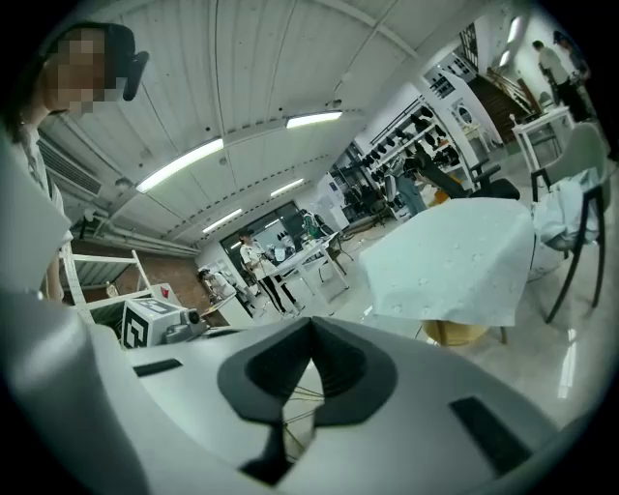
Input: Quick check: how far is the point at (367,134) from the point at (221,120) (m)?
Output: 8.867 m.
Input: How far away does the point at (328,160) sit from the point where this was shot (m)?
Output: 4.718 m.
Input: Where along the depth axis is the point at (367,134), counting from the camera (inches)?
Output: 281.7 in.
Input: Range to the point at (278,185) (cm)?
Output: 419.7 cm.
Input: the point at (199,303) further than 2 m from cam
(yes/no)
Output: Yes.
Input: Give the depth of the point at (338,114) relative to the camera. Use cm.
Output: 211.5 cm.
